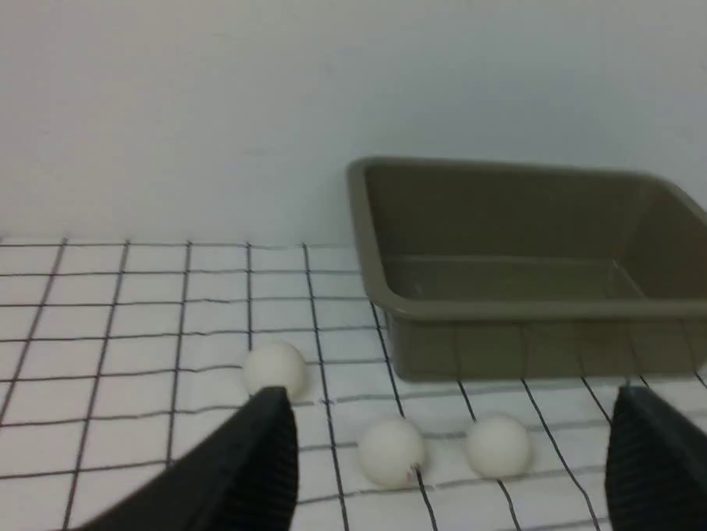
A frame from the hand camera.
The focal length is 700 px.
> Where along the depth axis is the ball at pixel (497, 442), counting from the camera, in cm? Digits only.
42.8
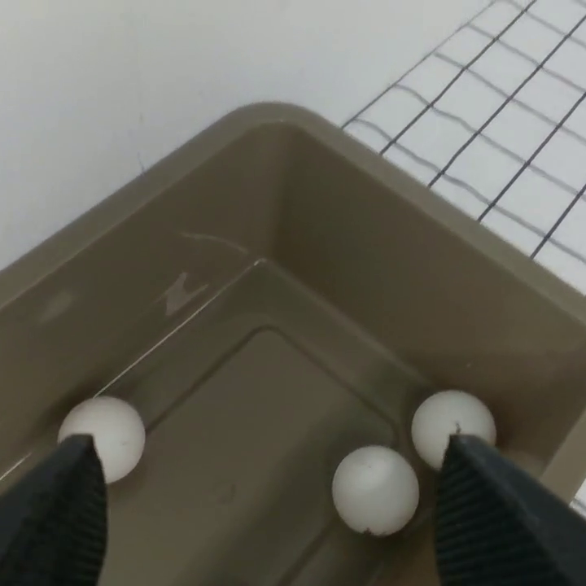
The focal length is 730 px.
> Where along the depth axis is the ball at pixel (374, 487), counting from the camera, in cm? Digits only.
33.3
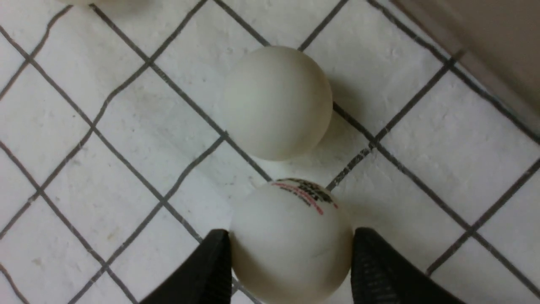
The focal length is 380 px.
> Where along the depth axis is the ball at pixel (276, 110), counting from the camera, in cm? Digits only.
12.3
